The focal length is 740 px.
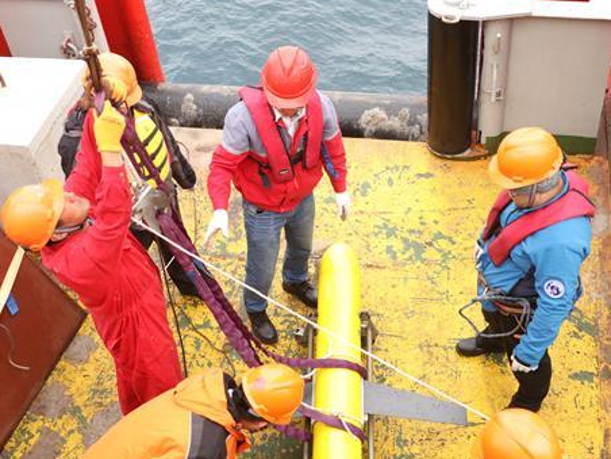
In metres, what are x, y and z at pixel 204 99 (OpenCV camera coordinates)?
(-0.87, -1.13, 6.43)

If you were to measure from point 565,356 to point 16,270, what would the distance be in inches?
126

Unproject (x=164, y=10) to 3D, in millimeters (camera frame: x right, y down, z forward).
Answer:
(-2236, -3485, 11690)

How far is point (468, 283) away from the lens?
4787mm

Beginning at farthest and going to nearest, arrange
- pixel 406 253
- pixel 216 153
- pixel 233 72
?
pixel 233 72 → pixel 406 253 → pixel 216 153

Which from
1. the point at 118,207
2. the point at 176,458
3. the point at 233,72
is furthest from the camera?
the point at 233,72

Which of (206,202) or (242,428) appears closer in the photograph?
(242,428)

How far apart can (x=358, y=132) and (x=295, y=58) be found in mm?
2662

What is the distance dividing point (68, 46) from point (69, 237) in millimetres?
1496

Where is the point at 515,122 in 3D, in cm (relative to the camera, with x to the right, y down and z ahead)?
(157, -80, 542)

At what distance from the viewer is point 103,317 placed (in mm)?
3515

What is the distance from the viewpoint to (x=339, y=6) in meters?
11.5

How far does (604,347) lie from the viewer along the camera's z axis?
4.39 metres

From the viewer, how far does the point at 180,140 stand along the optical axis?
6058 mm

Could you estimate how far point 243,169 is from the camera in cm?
403

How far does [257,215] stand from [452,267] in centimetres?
145

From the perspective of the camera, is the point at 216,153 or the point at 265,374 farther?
the point at 216,153

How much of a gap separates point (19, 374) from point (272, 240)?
164 centimetres

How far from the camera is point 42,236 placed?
320cm

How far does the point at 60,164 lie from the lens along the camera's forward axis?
4661 mm

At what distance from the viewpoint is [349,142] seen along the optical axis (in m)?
5.89

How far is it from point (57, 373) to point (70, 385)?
0.14 metres

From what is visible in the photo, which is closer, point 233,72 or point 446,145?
point 446,145
